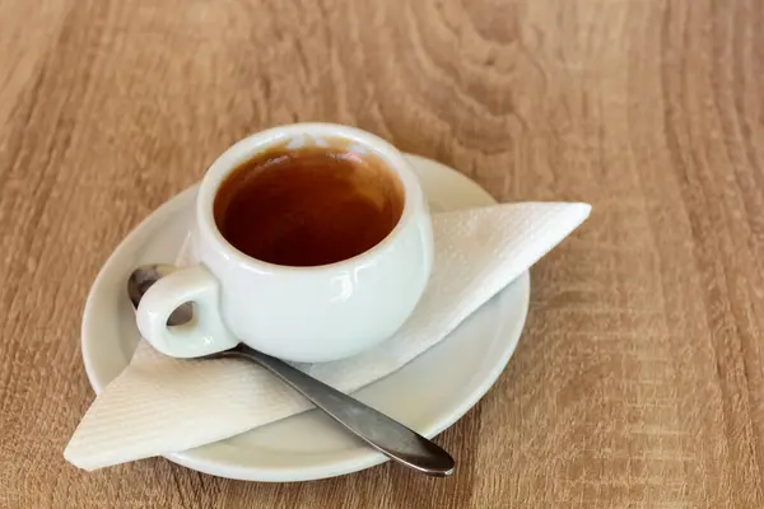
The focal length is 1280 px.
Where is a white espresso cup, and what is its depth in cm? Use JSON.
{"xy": [293, 292], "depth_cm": 33.1}
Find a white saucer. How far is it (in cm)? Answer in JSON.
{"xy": [315, 432], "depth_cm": 34.2}
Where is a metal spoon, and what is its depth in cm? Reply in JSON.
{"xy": [321, 395], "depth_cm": 34.5}
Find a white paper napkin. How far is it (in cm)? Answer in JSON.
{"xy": [259, 397], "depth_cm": 34.8}
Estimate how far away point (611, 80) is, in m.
0.469
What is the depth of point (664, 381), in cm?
36.5
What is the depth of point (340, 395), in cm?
34.6
